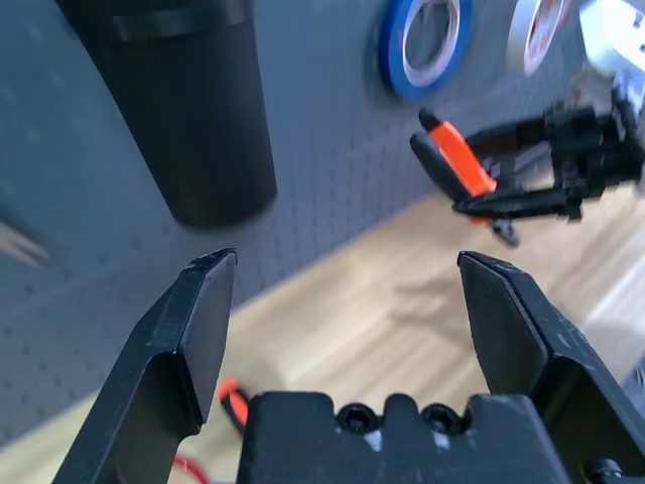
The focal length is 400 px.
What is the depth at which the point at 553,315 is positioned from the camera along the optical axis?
0.087 metres

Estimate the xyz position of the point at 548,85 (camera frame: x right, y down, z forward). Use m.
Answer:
(0.356, -0.245, 0.615)

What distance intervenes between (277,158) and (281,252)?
0.345 feet

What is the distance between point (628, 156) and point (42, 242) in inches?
14.79

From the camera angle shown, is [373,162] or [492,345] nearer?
[492,345]

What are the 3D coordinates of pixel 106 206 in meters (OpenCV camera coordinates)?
(-0.145, -0.024, 0.269)

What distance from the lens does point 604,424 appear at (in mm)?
68

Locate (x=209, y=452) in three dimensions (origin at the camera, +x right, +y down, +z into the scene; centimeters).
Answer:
(-8.8, 16.7, 31.4)

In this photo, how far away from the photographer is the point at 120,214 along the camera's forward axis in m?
0.279

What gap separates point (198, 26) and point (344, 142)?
24.7cm

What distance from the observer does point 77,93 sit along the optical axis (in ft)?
0.738

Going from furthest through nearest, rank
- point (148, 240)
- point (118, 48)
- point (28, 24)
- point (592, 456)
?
point (148, 240)
point (28, 24)
point (118, 48)
point (592, 456)

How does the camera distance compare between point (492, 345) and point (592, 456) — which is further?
point (492, 345)

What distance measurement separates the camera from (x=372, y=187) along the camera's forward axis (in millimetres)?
450

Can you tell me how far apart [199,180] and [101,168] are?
0.106m

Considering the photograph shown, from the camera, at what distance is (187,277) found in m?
0.102

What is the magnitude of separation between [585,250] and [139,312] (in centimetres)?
48.4

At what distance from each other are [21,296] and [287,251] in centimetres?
22.4

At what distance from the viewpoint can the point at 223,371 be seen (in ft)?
1.197

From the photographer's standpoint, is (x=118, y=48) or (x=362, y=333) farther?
(x=362, y=333)

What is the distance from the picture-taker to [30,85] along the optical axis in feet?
0.689

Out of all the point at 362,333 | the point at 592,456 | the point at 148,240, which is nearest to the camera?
the point at 592,456

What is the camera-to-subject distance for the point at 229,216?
20.5 cm
